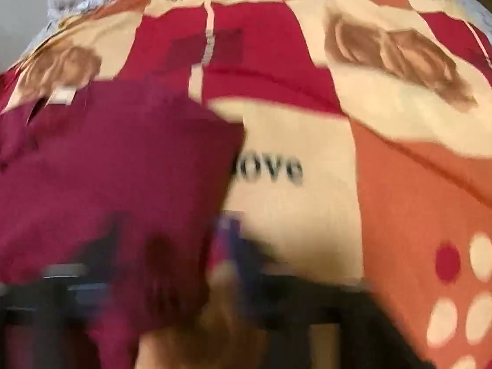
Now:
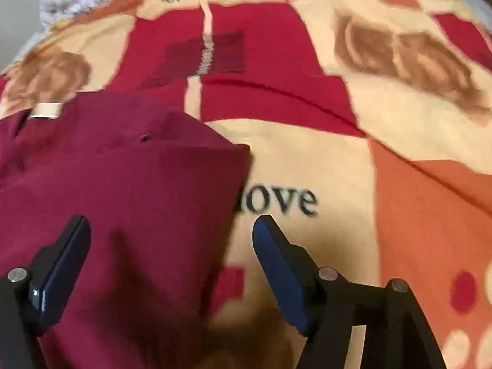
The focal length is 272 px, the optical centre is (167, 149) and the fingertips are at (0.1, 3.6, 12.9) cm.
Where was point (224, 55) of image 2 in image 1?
[224, 49]
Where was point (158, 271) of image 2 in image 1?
[161, 233]
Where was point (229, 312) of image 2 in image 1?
[224, 270]
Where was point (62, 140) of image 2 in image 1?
[75, 124]
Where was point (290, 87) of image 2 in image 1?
[282, 76]
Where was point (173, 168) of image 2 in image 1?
[176, 143]
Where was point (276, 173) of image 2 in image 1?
[267, 145]
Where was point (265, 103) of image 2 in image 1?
[259, 89]
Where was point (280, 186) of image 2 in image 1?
[270, 155]
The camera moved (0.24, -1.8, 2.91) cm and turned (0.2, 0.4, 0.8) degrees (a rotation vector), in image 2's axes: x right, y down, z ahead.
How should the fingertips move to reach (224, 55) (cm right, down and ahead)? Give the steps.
Match in image 1: (224, 49)
Lens distortion: small
With the camera's turn undone = (224, 49) rotated by (-0.2, -0.4, -0.8) degrees = (221, 49)
Parallax in y = 49 − 55 = -6 px, too small to triangulate
Estimated depth ≈ 31.1 cm
Right of the camera ≈ 6.9 cm
Down from the camera ≈ -11.4 cm
From the fingertips = (right, down, depth) − fingertips = (6.9, -11.4, 31.1) − (0.1, 3.6, 12.9) = (6.8, -15.0, 18.2) cm
Would closing now pinch that exact spot? no
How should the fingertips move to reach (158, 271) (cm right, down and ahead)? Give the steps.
Match in image 1: (161, 233)
Lens distortion: too large to triangulate
Estimated depth ≈ 14.3 cm
Right of the camera ≈ -0.5 cm
Down from the camera ≈ 6.9 cm
From the fingertips = (right, down, depth) − fingertips = (-0.5, 6.9, 14.3) − (0.1, 3.6, 12.9) = (-0.6, 3.3, 1.4) cm
Would closing now pinch that exact spot? no
